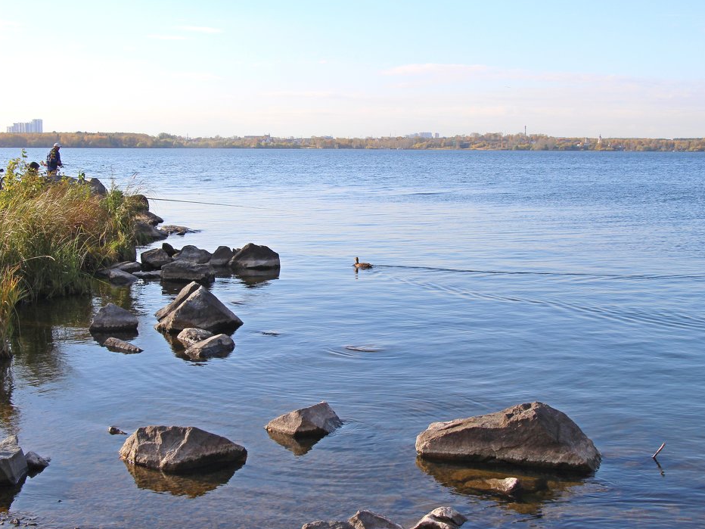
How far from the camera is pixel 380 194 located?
192ft

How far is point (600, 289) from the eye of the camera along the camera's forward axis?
20.2m

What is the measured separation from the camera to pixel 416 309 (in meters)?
17.8

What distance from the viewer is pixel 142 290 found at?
20.2 metres

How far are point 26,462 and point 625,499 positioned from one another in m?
6.20

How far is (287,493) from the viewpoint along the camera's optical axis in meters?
8.12

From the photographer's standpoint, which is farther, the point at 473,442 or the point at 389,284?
the point at 389,284

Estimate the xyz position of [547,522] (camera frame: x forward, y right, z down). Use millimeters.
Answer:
(7659, 1833, 2431)

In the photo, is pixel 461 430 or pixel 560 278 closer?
pixel 461 430

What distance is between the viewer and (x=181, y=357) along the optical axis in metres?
13.5

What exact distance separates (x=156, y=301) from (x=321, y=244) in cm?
1117

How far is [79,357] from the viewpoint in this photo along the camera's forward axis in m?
13.4

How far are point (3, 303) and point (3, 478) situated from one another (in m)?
5.27

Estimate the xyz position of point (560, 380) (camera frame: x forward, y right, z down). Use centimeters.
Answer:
(1241, 316, 176)

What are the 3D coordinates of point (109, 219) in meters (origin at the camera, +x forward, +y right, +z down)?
(23.57, -7.18, -1.32)

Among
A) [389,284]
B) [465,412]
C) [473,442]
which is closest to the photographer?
[473,442]

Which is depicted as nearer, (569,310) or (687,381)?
(687,381)

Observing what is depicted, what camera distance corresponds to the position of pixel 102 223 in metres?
23.1

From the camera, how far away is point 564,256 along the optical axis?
1025 inches

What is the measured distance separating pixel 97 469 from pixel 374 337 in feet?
23.9

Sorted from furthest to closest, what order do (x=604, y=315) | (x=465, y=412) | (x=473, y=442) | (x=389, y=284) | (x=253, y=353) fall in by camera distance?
(x=389, y=284) > (x=604, y=315) > (x=253, y=353) > (x=465, y=412) > (x=473, y=442)

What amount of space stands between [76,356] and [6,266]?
3274 millimetres

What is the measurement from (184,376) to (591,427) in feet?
19.6
